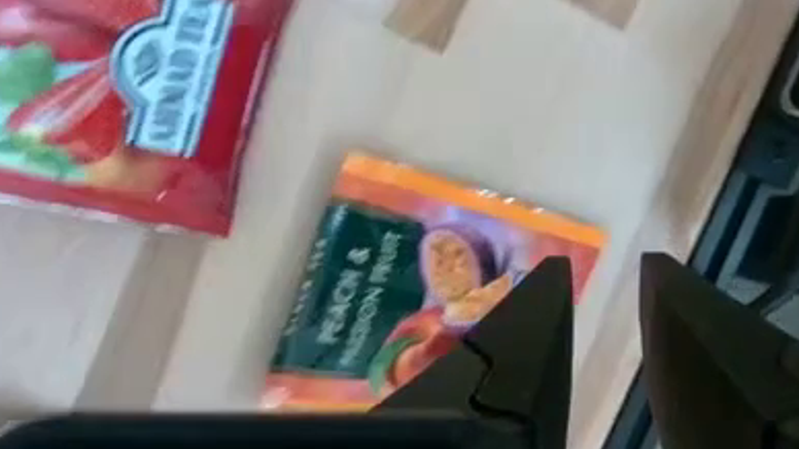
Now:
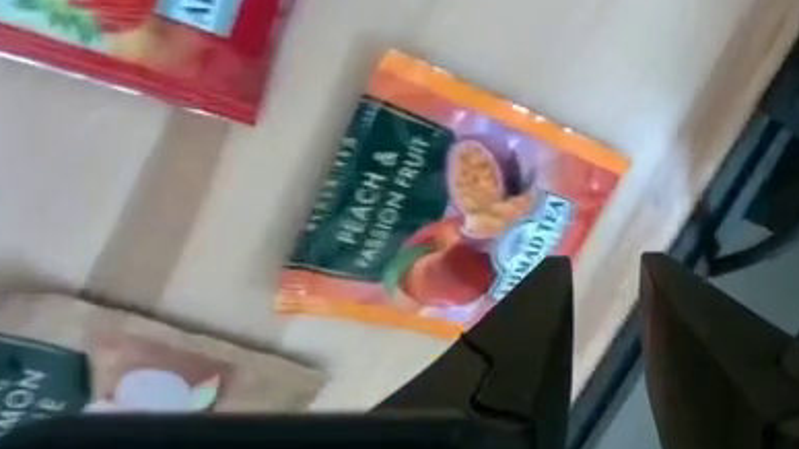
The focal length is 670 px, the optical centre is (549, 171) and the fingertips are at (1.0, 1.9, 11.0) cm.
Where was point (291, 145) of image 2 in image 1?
[265, 253]
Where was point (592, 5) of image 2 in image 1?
[548, 88]
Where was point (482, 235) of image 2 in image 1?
[463, 322]
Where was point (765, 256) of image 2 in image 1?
[763, 309]
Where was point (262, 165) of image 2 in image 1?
[239, 276]
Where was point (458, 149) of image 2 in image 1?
[430, 239]
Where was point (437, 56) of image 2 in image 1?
[400, 154]
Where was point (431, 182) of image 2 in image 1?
[407, 274]
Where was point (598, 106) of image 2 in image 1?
[568, 185]
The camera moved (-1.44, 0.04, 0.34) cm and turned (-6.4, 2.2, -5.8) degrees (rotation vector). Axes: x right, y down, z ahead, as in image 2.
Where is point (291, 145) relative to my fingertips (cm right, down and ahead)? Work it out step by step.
Same point in image 1: (265, 253)
Lens distortion: small
Corrected for the turn = (265, 253) rotated by (6.4, -2.2, 5.8) degrees = (233, 148)
Disparity in x = 233 - 291 = -58 px
Pixels from centre = 233 - 549 = -316 px
Depth = (focal length · move right - pixels from centre · move ahead) / disparity = (670 · (-1.44) - (-316) · 0.34) / (-58) = (-964.8 - (-107.44)) / (-58) = -857.36 / (-58) = 14.8 cm
Right of the camera = (x - centre x) · depth / focal length = (291 - 549) · 14.8 / 670 = -5.7 cm
Down from the camera = (y - centre y) · depth / focal length = (145 - 171) · 14.8 / 670 = -0.6 cm
From the fingertips = (right, down, depth) - fingertips = (-5.7, -0.6, 14.8) - (1.0, 1.9, 11.0) = (-6.7, -2.5, 3.8) cm
Between the fingers? no
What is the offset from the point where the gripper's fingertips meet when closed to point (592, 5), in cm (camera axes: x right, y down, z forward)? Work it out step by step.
Same point in image 1: (548, 88)
Lens distortion: small
Corrected for the turn = (548, 88) rotated by (6.4, -2.2, 5.8) degrees = (534, 10)
Disparity in x = 534 - 592 = -58 px
Pixels from centre = 534 - 549 = -15 px
Depth = (focal length · move right - pixels from centre · move ahead) / disparity = (670 · (-1.44) - (-15) · 0.34) / (-58) = (-964.8 - (-5.1)) / (-58) = -959.7 / (-58) = 16.5 cm
Right of the camera = (x - centre x) · depth / focal length = (592 - 549) · 16.5 / 670 = 1.1 cm
Down from the camera = (y - centre y) · depth / focal length = (5 - 171) · 16.5 / 670 = -4.1 cm
From the fingertips = (right, down, depth) - fingertips = (1.1, -4.1, 16.5) - (1.0, 1.9, 11.0) = (0.1, -6.0, 5.5) cm
Between the fingers? no
